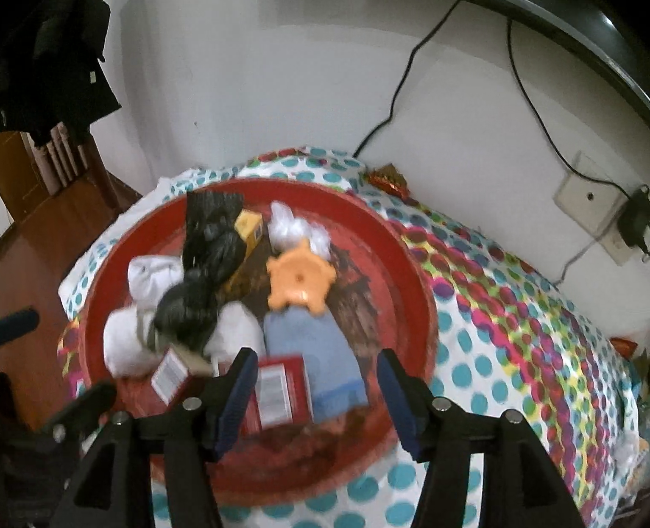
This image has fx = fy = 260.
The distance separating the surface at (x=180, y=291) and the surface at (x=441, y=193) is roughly 352 mm.
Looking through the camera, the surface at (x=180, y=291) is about 159 mm away.
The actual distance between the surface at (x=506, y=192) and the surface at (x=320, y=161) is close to 268 mm.
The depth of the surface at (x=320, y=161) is 358 mm.
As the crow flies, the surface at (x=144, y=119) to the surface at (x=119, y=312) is 869 mm.
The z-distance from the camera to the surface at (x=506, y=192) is 282 mm.
